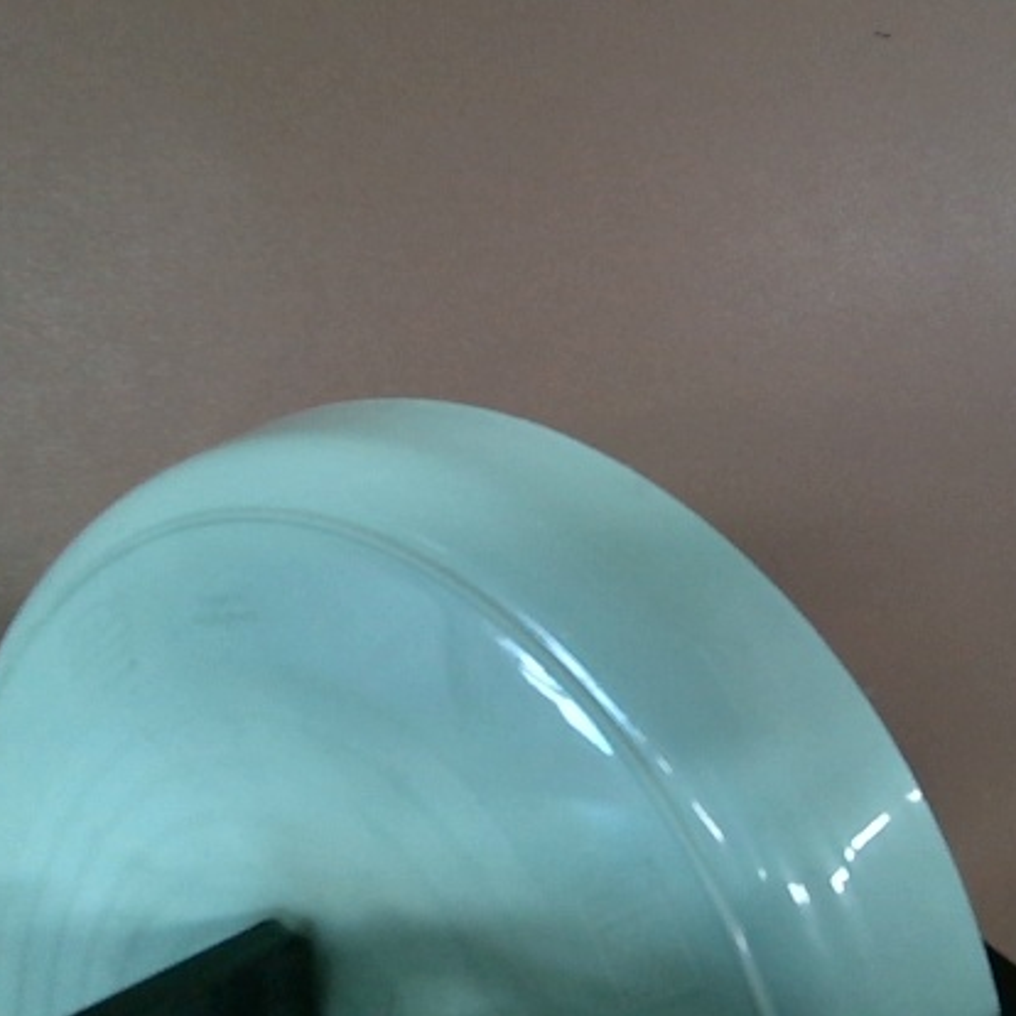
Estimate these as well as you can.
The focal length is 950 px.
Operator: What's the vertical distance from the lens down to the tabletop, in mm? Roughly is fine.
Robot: 215 millimeters
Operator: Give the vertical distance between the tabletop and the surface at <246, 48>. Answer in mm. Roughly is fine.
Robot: 0 millimeters
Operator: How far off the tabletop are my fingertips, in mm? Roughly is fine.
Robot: 63 millimeters
